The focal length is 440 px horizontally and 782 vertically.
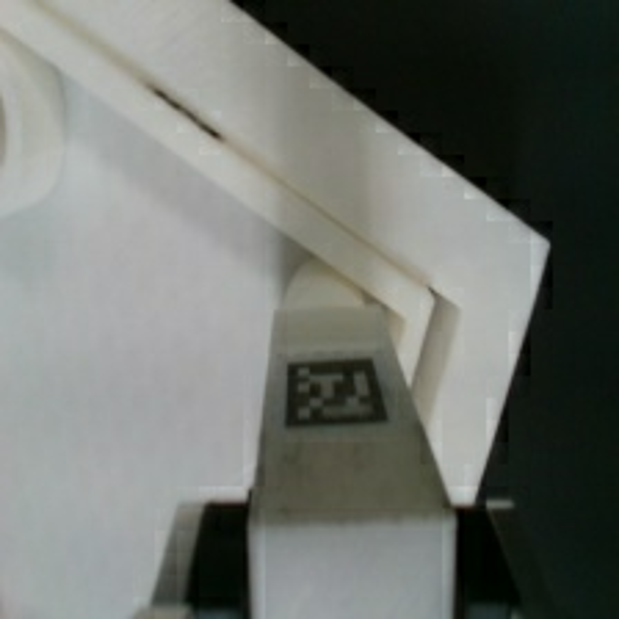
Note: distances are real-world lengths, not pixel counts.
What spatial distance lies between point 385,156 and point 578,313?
0.088 m

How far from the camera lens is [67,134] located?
0.147 m

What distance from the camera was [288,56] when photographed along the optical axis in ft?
0.392

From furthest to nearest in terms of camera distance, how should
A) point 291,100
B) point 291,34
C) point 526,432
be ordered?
point 526,432
point 291,34
point 291,100

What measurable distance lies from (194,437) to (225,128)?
0.239 ft

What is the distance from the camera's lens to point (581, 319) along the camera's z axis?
16.0 cm

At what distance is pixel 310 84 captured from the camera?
121 millimetres

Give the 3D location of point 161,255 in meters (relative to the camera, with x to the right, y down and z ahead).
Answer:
(-0.054, -0.010, 0.154)

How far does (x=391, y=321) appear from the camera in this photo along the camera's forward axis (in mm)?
132

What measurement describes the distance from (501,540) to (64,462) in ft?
0.510

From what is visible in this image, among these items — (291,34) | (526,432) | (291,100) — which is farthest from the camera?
(526,432)

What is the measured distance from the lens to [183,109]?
0.123 m

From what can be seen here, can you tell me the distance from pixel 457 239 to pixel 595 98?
6.4 centimetres

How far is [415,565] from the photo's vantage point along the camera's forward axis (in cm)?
6.6

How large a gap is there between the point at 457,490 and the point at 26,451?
15.6 centimetres

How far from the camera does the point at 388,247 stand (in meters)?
0.128

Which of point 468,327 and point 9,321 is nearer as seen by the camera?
point 468,327

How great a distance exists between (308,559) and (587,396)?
0.468ft

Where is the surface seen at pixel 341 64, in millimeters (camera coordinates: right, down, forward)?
(9, -45, 146)

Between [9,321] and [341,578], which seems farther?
[9,321]

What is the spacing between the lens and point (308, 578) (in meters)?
0.066

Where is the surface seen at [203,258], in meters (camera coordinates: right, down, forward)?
(-0.039, -0.009, 0.154)

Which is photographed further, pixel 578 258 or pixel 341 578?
pixel 578 258
